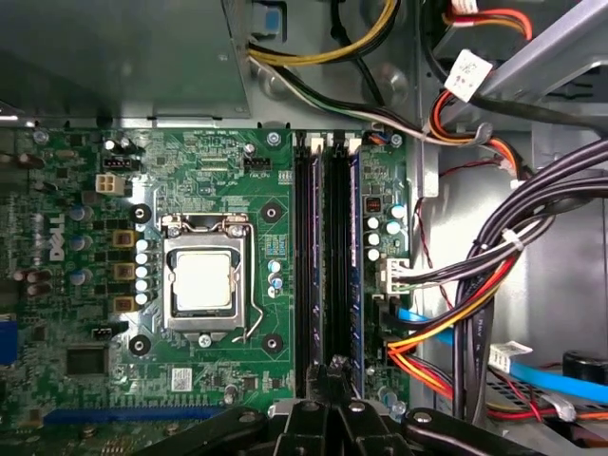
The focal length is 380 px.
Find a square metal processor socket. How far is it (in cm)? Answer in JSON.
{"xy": [203, 273], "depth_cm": 20.9}
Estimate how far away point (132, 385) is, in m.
0.211
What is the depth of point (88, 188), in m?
0.213
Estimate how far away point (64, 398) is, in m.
0.208
